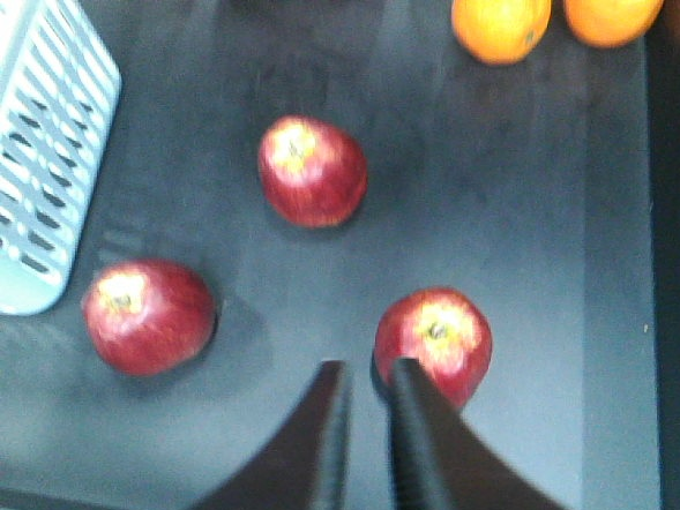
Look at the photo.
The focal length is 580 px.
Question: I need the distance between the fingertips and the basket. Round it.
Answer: About 0.37 metres.

